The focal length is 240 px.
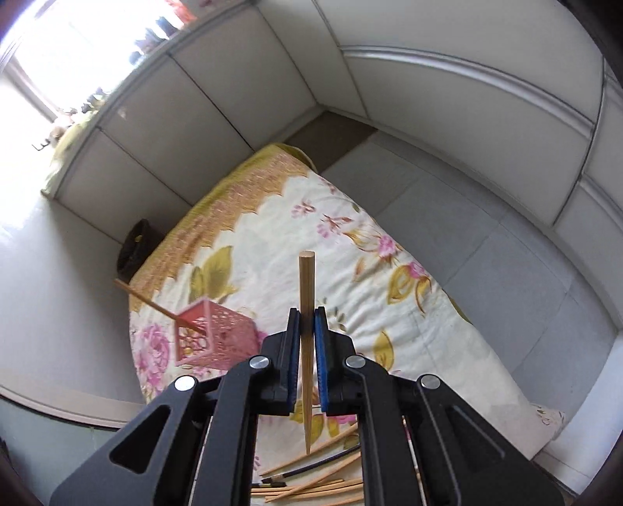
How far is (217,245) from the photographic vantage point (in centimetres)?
47.9

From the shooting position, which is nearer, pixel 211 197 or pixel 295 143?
pixel 211 197

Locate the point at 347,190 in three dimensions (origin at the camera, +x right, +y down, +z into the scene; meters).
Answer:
(0.141, -0.238, 0.820)

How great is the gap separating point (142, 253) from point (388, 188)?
94.2cm

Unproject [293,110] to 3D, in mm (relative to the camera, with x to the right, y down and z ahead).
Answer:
(-66, -723, 1023)

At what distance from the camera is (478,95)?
1.050ft

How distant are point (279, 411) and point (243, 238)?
1.360ft

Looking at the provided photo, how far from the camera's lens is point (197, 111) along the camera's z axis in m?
0.797

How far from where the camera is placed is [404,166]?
754 millimetres

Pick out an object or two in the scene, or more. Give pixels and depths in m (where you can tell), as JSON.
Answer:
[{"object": "wooden chopstick", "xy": [306, 331]}, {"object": "floral cloth", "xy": [351, 280], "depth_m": 0.318}]

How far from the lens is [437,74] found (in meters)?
0.371

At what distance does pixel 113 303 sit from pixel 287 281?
0.818m

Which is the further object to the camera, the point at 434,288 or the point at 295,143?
the point at 295,143

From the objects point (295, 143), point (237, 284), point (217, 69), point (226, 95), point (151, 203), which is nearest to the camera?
point (237, 284)

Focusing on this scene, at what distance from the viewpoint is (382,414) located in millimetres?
51

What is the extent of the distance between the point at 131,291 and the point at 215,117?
2.940 ft

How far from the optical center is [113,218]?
2.823 feet

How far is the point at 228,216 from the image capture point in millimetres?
507
